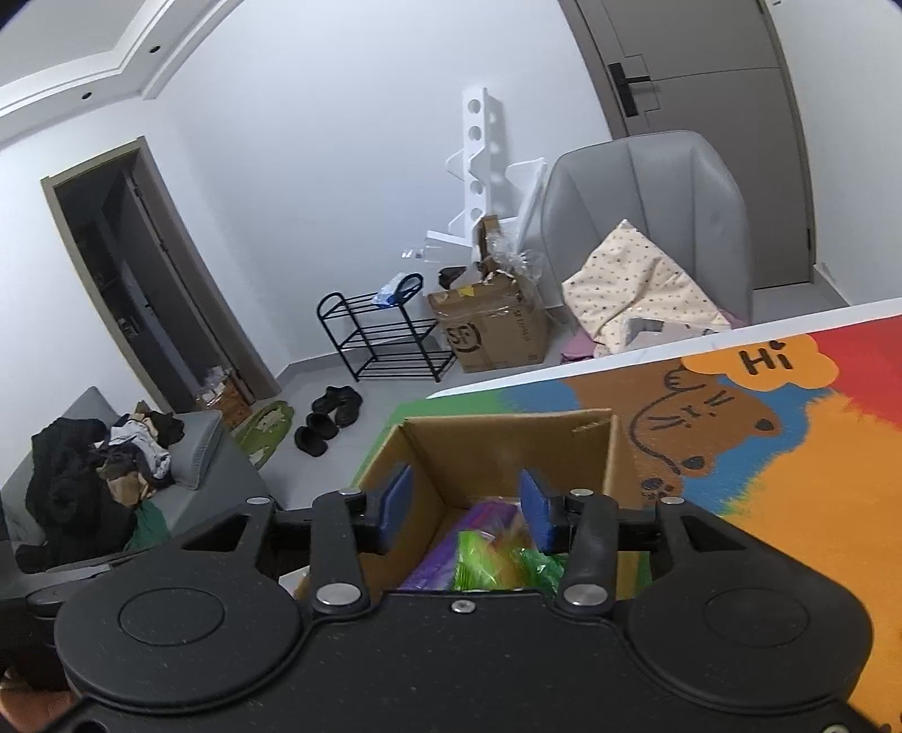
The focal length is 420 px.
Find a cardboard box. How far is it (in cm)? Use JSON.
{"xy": [493, 327], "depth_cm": 177.7}
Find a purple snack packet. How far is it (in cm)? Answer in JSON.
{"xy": [493, 517], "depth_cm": 27.6}
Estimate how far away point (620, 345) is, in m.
0.809
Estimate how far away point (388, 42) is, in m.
1.417
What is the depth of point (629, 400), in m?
0.382
